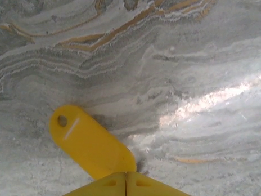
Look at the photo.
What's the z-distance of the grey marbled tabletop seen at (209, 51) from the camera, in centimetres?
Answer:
9.8 cm.
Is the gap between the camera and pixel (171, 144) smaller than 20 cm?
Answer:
Yes.
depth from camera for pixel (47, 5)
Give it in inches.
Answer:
3.6 in.
